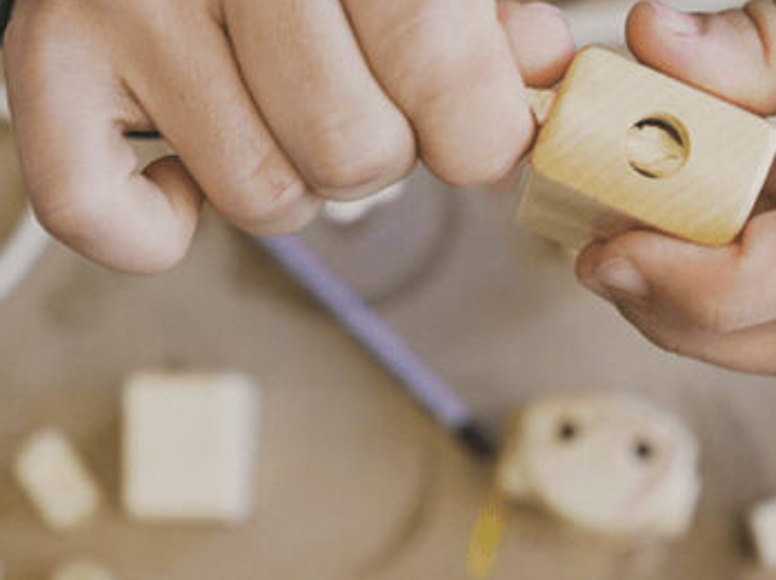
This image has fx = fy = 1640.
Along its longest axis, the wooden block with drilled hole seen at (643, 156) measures 5.0 centimeters.
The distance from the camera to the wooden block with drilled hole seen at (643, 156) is 34.2 centimeters.
